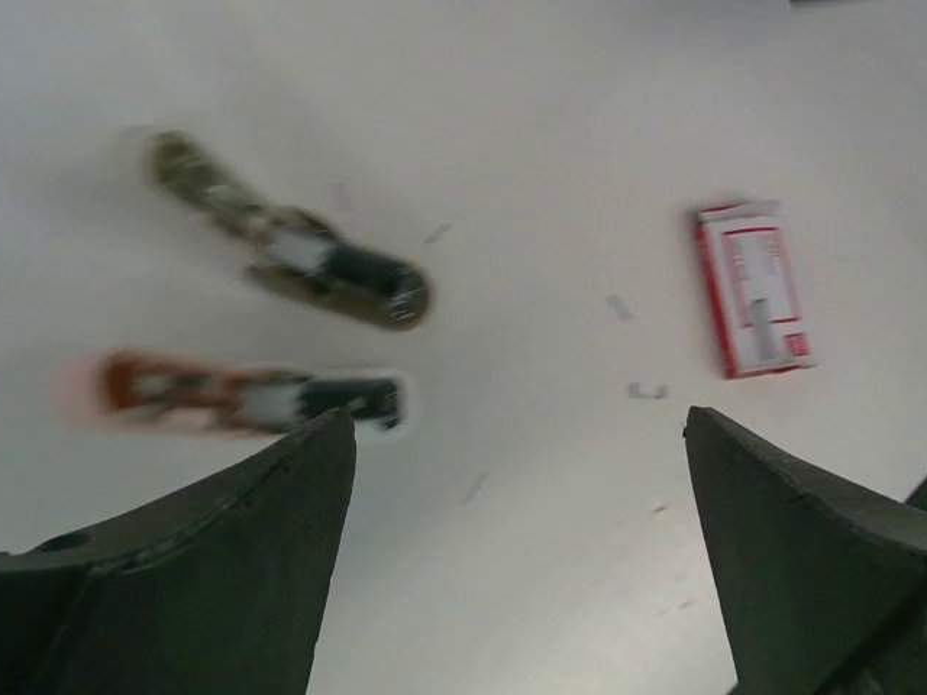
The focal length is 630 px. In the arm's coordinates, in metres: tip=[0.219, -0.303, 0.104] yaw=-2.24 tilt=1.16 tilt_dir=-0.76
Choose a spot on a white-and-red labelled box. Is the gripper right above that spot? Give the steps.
White-and-red labelled box: at (743, 254)
Spot straight below the gripper: (473, 462)
Gap right in the picture ~ 0.111 m
Gap up in the picture ~ 0.087 m
Picture right, in the arm's axes = (cos(yaw), sin(yaw)) = (cos(-2.24), sin(-2.24)) = (-0.620, -0.784)
Picture up, in the arm's axes = (-sin(yaw), cos(yaw)) = (0.784, -0.620)
Move = gap right * picture right + gap up * picture up = 0.111 * (-0.620, -0.784) + 0.087 * (0.784, -0.620) = (-0.001, -0.141) m
New position = tip + move = (0.219, -0.303) + (-0.001, -0.141) = (0.218, -0.444) m
Length of the move = sqrt((-0.001)**2 + (-0.141)**2) = 0.141 m
Lined up (within 0.02 m)? 0.141 >= 0.02, so no
